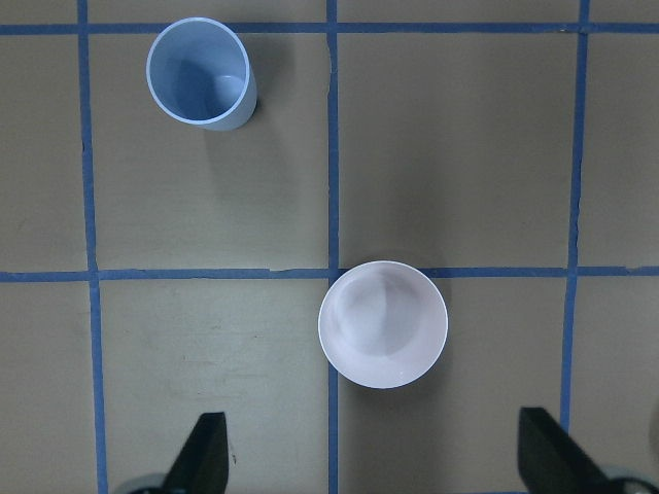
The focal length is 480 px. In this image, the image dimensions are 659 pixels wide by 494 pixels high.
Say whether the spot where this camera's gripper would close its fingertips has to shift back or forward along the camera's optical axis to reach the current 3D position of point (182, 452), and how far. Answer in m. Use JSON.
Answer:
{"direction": "back", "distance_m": 0.039}

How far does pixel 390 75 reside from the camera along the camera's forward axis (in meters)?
0.464

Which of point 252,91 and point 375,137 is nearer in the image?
point 252,91

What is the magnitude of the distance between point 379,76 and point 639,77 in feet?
0.838

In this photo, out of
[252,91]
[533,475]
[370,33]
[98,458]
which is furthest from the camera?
[98,458]

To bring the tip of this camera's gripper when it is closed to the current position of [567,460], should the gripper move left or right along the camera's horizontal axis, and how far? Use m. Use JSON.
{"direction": "right", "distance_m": 0.044}

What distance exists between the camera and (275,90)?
0.466 meters

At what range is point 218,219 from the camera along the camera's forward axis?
0.476m

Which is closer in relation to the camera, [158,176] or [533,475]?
[533,475]

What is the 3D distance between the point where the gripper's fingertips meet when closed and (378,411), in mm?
353

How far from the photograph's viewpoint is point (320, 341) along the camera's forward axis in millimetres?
439

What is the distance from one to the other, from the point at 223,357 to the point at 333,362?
12.0 cm

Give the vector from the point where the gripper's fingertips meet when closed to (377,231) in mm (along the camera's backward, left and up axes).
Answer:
(-317, -33, 75)

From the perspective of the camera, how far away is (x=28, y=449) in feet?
1.621

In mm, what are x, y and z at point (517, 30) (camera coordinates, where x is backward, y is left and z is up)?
(-461, -179, 212)

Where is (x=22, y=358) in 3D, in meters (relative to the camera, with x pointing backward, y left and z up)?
(-0.485, 0.316, -0.112)

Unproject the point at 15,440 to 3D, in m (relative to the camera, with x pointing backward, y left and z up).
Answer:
(-0.493, 0.328, -0.200)

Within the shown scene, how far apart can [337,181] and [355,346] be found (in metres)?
0.167

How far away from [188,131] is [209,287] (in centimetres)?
15.6

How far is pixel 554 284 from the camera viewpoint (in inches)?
19.02

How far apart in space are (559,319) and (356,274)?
0.706 feet

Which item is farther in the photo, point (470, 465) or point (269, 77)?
point (470, 465)

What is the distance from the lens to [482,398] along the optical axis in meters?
0.493

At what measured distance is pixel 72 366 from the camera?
487 millimetres

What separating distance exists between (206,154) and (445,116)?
238 millimetres

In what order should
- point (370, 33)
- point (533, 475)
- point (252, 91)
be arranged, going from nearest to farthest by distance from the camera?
1. point (533, 475)
2. point (252, 91)
3. point (370, 33)

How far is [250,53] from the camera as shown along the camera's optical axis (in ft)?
1.519
